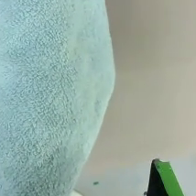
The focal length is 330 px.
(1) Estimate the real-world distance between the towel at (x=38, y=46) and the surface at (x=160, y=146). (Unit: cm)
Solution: 23.8 cm
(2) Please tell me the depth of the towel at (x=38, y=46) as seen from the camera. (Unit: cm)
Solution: 15.3 cm
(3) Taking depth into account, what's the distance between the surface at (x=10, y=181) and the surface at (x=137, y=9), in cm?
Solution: 19.7 cm
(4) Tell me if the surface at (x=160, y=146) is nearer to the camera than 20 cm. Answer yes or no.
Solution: no
